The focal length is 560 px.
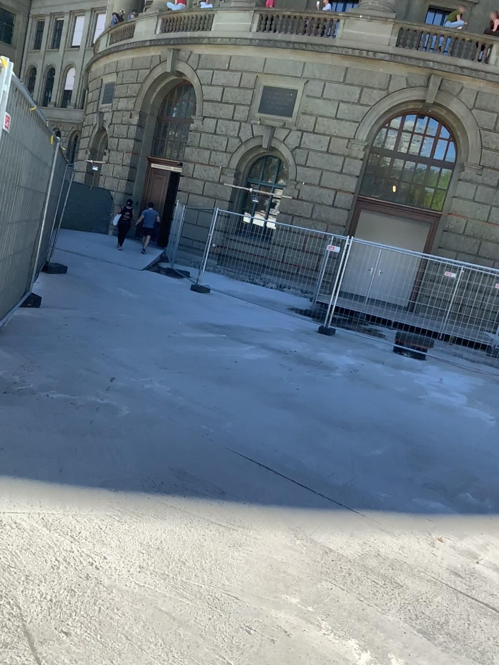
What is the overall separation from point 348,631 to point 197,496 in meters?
1.05

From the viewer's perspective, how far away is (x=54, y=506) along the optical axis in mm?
2482

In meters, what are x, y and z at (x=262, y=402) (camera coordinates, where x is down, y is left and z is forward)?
(0.64, -0.11, 4.98)

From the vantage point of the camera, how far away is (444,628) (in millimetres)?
2316

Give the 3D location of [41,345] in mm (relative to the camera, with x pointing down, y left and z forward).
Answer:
(131, 1834, 4887)

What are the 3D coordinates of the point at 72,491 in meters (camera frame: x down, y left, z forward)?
(0.76, 0.85, 2.65)

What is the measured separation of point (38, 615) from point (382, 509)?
2123 millimetres

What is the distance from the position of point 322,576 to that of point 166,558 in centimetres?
70

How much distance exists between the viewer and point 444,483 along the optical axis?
13.2ft

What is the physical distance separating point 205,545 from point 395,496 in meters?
1.57

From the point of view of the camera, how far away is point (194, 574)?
2262 millimetres

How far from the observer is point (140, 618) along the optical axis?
1939mm

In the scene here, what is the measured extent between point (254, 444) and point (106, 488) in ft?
4.49

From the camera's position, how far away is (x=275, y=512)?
297cm

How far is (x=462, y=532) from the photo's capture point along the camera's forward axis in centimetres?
326

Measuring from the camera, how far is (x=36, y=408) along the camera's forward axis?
3.56 meters

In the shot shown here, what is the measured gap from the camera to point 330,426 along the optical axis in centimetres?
478
